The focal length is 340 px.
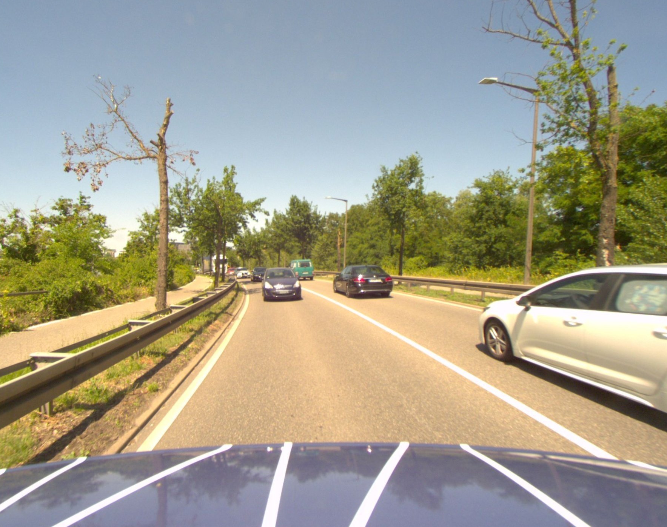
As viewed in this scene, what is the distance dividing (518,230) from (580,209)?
287 inches

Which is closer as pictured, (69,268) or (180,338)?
(180,338)

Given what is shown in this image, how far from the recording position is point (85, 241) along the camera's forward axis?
13.0 m

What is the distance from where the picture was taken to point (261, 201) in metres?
27.8

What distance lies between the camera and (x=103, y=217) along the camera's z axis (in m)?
20.8

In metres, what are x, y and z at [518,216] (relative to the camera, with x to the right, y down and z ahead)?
(16.34, -4.22, 33.76)

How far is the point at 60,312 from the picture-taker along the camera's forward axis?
8.32 m

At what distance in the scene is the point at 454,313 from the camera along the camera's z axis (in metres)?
11.2

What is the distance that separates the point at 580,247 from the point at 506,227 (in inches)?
407

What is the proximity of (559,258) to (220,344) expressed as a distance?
980 inches

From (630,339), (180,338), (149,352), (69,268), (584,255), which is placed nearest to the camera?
(630,339)

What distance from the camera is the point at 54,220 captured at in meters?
20.0

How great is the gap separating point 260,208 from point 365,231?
1145 inches

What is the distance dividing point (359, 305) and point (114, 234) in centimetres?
1074

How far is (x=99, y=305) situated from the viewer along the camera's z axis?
10428mm

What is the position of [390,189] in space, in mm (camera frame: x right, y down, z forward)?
(2898, -3986, 19304)

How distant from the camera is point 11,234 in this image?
12936 mm

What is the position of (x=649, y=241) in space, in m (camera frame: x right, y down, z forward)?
(12.32, -0.86, 15.49)

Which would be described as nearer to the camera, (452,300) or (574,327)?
(574,327)

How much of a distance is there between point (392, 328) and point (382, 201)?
1288cm

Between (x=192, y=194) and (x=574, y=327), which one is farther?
(x=192, y=194)

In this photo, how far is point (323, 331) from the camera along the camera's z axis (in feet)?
28.5

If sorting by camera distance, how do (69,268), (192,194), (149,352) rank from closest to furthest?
(149,352), (69,268), (192,194)
